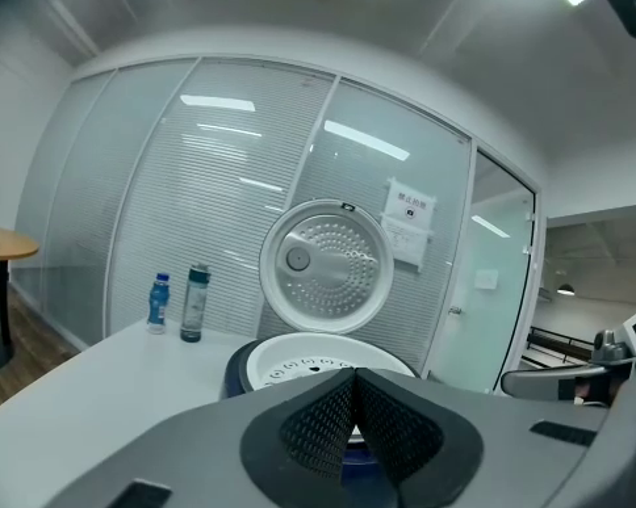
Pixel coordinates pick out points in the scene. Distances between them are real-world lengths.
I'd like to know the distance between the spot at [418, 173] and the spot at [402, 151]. 0.174 m
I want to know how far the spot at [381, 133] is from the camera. 1.117 m
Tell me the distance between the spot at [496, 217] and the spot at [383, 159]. 1.132 m
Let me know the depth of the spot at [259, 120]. 1.021 m
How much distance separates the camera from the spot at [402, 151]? 1.117 m
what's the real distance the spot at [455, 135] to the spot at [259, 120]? 1.322 m
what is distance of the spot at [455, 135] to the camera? 1.139 m
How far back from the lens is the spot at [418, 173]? 1.118 m
